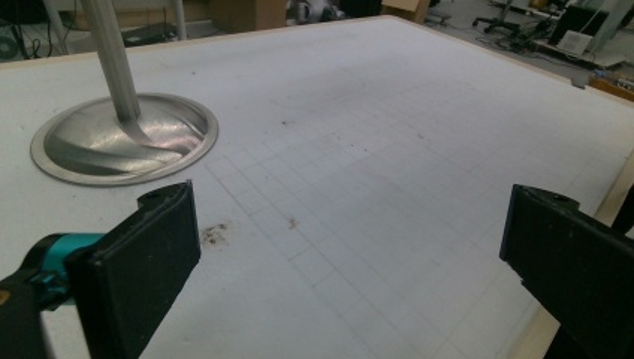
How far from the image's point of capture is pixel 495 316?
0.20m

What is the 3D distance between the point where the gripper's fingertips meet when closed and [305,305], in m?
0.10

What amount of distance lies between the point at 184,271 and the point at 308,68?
0.42 m

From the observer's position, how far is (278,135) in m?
0.32

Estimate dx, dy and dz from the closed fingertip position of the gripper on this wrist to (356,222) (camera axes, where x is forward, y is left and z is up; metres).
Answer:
(0.132, -0.020, -0.025)

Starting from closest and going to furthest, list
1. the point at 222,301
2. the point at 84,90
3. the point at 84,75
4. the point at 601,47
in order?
the point at 222,301 < the point at 84,90 < the point at 84,75 < the point at 601,47

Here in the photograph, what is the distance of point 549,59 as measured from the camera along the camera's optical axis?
9.343ft

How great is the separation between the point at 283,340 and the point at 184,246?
11.8 cm

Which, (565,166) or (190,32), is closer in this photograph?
(565,166)

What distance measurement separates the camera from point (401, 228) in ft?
0.81

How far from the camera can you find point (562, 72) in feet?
8.56

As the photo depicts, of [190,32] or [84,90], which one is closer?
[84,90]

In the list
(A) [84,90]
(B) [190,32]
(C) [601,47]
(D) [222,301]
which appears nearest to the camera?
(D) [222,301]

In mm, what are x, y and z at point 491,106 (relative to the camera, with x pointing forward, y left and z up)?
(437, -235, 98)

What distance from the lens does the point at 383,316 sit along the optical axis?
0.19 m

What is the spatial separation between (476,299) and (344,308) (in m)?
0.09

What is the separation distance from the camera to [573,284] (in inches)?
2.71

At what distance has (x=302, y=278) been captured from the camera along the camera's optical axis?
0.20 metres

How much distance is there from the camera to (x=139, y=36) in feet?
6.42

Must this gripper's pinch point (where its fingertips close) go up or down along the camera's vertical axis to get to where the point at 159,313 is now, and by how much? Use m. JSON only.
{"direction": "down", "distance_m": 0.021}

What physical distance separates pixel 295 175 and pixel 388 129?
5.25 inches

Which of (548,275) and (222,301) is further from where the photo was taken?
(222,301)

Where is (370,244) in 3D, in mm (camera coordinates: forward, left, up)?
(230, -37, -46)

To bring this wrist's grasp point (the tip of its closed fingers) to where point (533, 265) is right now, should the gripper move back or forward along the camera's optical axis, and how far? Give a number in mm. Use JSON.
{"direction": "back", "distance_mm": 33}

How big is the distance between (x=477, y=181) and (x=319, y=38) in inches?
15.43

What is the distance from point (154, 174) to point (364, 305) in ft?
0.61

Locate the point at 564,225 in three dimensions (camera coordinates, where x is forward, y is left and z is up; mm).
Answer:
(72, -55, -10)
